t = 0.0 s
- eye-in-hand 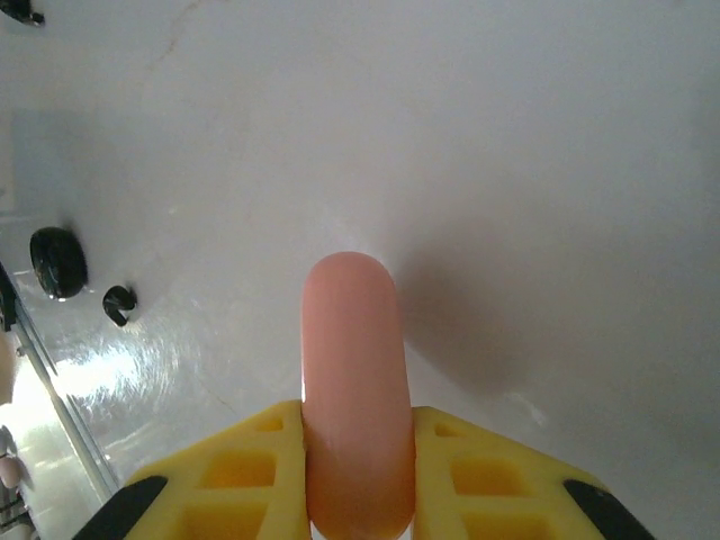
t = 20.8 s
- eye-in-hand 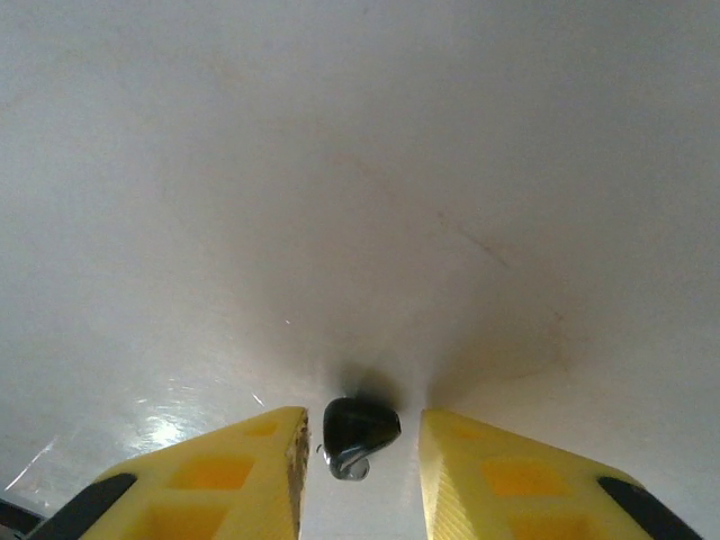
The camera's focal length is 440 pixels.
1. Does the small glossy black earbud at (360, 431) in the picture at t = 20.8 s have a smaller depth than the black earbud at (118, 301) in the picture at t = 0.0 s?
Yes.
